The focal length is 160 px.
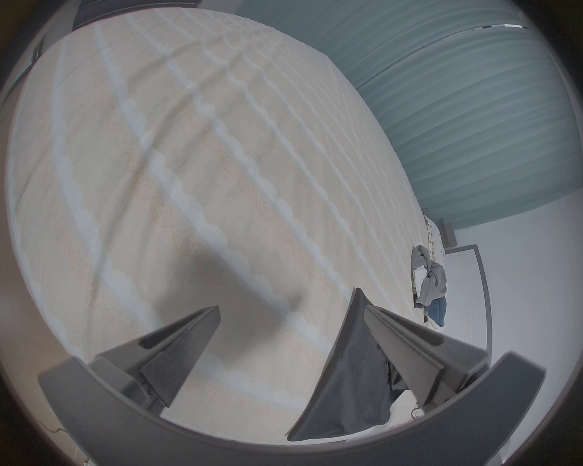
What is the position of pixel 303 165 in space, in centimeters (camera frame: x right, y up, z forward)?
(1.8, 9.3, 20.6)

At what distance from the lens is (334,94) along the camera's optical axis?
0.40 metres

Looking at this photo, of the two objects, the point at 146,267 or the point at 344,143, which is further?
the point at 344,143

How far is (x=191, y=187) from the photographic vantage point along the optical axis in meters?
0.11

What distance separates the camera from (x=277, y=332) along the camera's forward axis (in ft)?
0.43

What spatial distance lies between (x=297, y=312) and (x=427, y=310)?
835mm

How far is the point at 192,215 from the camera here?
0.11m

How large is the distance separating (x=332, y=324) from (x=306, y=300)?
5.8 cm

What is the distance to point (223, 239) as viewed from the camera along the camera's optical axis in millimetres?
122

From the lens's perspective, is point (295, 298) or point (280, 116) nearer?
point (295, 298)

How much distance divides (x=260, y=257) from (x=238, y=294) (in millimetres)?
37

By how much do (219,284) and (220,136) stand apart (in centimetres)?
14.0

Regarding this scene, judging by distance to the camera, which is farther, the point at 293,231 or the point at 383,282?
the point at 383,282

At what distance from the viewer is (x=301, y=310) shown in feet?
0.50

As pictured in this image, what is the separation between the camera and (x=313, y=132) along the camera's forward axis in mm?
246

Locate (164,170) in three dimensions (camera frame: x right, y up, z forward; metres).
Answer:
(-0.100, 0.050, 0.099)

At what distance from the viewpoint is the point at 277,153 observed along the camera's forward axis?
0.18 meters

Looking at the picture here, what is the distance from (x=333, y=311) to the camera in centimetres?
18.3

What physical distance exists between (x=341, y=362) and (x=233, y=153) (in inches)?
10.62

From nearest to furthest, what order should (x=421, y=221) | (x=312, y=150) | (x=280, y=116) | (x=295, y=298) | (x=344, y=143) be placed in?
(x=295, y=298), (x=280, y=116), (x=312, y=150), (x=344, y=143), (x=421, y=221)

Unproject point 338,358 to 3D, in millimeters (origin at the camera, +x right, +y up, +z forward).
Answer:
(59, -153, 156)

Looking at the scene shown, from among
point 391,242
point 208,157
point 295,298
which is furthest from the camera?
point 391,242

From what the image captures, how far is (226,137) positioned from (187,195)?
3.07 inches
